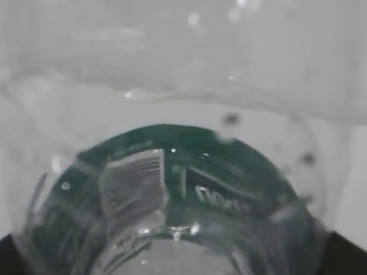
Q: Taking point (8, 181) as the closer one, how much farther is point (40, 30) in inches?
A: about 4.4 inches
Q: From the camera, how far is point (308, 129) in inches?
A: about 12.5 inches
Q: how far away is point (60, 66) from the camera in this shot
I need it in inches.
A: about 14.0 inches
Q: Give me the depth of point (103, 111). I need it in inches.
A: about 12.5 inches
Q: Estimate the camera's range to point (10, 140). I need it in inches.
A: about 10.8 inches
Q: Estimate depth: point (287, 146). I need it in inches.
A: about 11.6 inches
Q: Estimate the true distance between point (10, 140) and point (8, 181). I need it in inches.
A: about 1.9 inches
